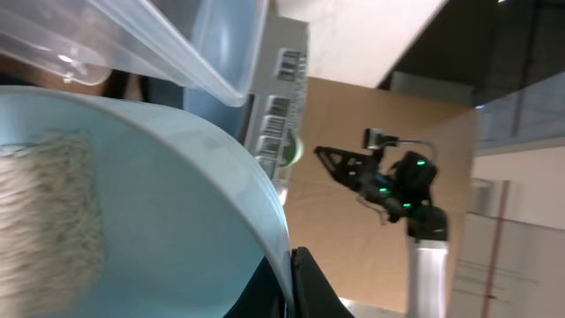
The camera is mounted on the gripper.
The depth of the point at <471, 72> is 1650 millimeters.
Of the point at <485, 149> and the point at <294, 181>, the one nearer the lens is the point at <294, 181>.
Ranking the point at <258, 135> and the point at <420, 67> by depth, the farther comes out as the point at <420, 67>.
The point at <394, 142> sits 556 millimeters from the camera.
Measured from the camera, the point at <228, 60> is 380 millimeters away.
